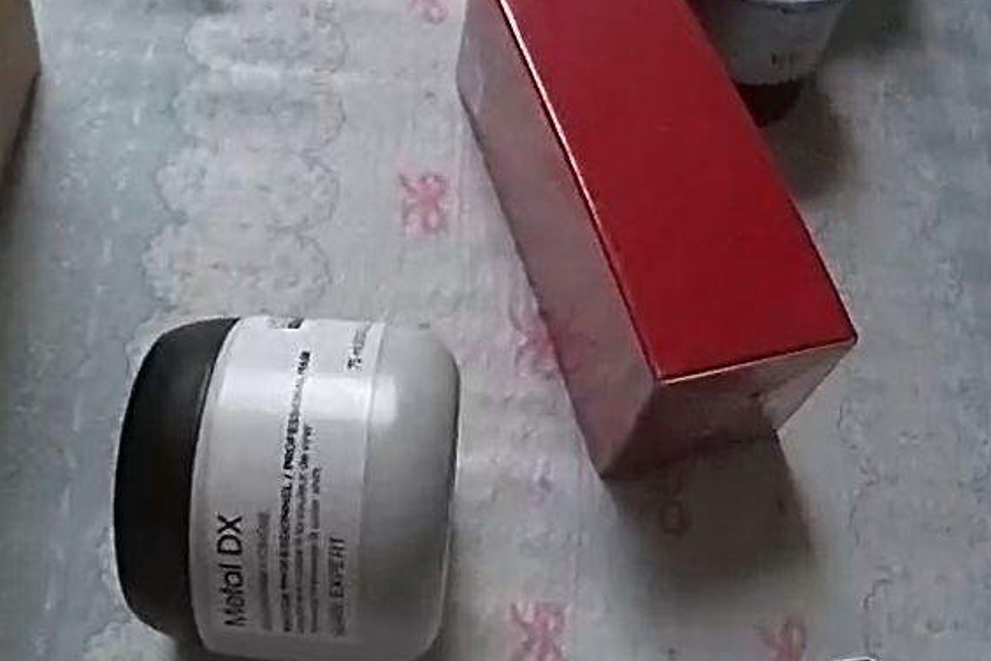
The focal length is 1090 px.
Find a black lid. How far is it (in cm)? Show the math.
Position in the image: (162, 419)
Edge pixels: (149, 624), (182, 325)
Apparent size = √((182 - 149)² + (624 - 325)²) = 301 px
Actual size ≈ 4.6 cm
Depth = focal length × actual size / apparent size = 1090 × 4.6 / 301 = 16.7 cm
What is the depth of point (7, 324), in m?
0.21
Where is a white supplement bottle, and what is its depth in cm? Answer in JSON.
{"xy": [289, 457], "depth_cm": 15.0}
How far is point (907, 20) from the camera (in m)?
0.26
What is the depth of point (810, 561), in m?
0.19
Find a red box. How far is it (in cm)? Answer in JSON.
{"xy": [689, 299], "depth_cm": 17.6}
